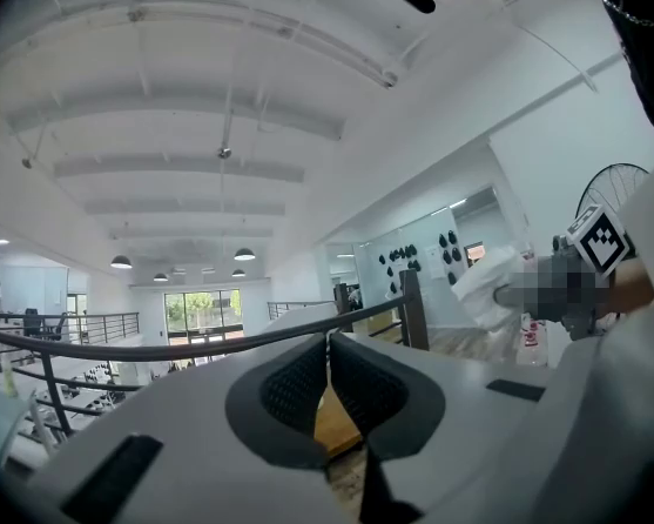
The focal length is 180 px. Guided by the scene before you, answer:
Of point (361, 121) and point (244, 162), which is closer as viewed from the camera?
point (361, 121)

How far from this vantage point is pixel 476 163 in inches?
54.29

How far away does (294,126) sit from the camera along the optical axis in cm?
207.7

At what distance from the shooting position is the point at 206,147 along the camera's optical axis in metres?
2.263

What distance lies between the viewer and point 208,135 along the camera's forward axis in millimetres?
2043

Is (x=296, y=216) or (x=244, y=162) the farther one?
(x=296, y=216)

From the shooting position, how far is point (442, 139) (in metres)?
1.203

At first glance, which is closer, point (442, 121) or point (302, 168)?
point (442, 121)

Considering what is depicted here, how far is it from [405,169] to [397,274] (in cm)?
282.3

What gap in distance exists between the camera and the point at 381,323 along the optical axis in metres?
3.756

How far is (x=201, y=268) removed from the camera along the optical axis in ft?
19.228

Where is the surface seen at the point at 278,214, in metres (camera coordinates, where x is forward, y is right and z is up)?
(4.800, -1.369, 1.344)

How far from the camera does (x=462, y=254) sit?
108.47 inches

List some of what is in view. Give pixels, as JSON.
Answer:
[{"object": "tissue", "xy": [490, 290]}]

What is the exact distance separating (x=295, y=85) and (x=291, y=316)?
3056 millimetres

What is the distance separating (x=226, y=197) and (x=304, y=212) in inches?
80.85

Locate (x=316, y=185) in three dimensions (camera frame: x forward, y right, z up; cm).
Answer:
(322.1, -20.3, 148.8)

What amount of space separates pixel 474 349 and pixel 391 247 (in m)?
2.733
